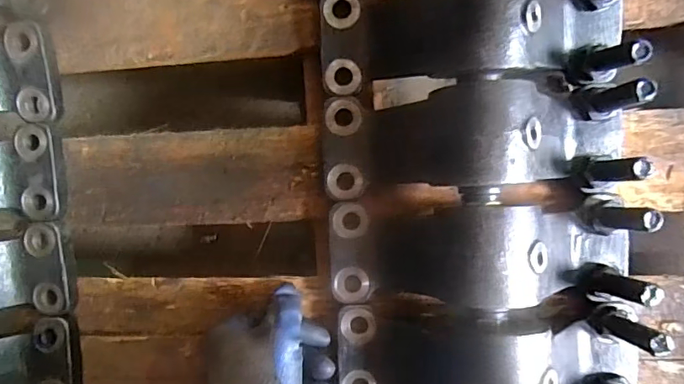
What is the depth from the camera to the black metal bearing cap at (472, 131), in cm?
35.7
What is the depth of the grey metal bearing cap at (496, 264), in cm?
36.1
